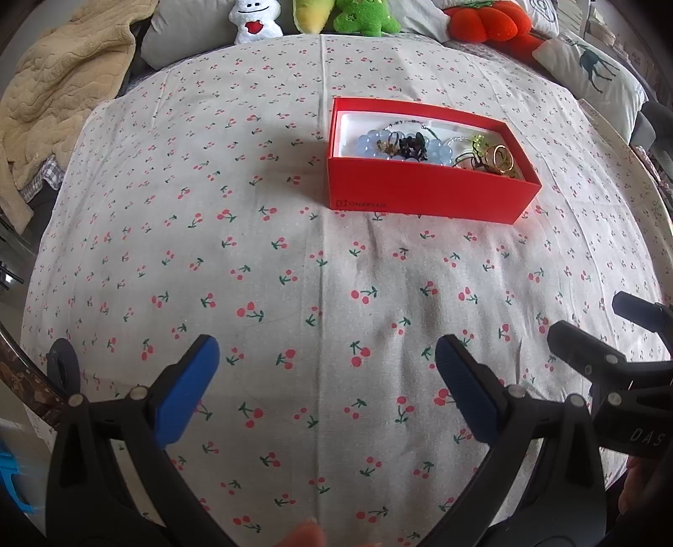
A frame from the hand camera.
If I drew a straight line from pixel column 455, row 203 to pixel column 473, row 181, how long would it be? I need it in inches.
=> around 1.1 in
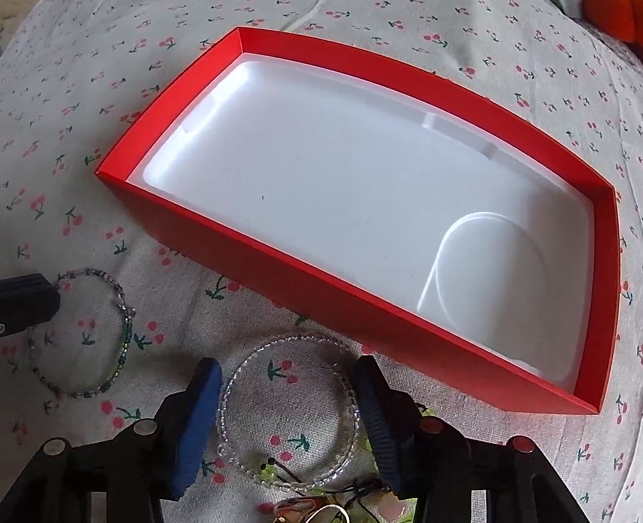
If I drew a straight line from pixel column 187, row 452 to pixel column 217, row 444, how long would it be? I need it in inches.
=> around 1.6 in
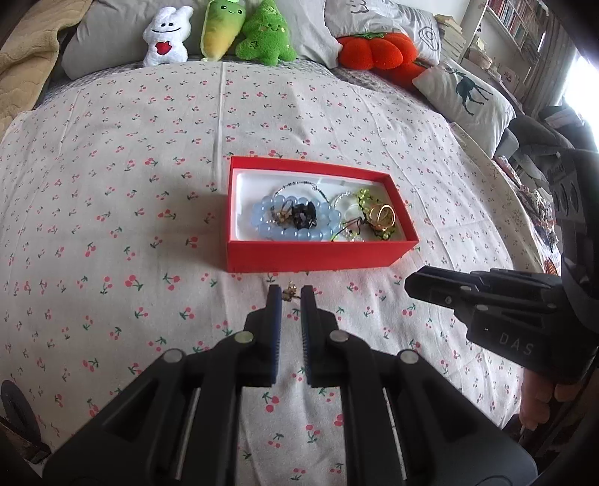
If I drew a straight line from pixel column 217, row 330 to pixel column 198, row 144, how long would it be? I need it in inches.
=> around 8.9 in
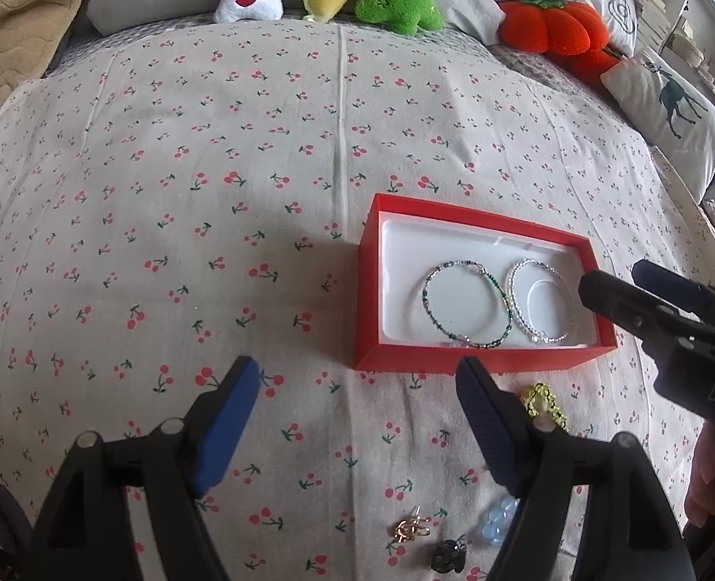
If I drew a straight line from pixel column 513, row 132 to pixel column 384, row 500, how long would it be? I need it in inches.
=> around 15.6 in
